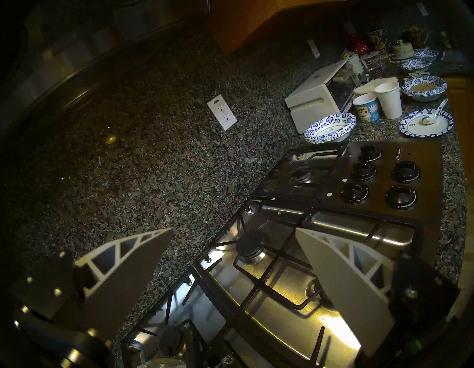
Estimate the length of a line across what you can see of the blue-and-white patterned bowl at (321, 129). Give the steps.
Physical size ≈ 17.6 cm
Opposite edges: (304, 135), (355, 122)
Size in the image = √((355 − 304)² + (135 − 122)²) = 53 px
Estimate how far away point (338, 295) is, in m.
0.07
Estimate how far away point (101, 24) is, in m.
0.32
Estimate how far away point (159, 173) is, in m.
0.52
